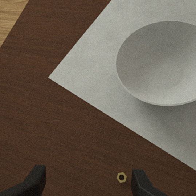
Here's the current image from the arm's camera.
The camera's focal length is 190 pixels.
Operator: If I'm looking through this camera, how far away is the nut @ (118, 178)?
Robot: 34.2 centimeters
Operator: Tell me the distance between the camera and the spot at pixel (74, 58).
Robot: 48.7 centimeters
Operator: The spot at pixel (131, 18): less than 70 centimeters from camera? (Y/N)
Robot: Y
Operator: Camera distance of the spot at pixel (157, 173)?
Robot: 34.0 centimeters
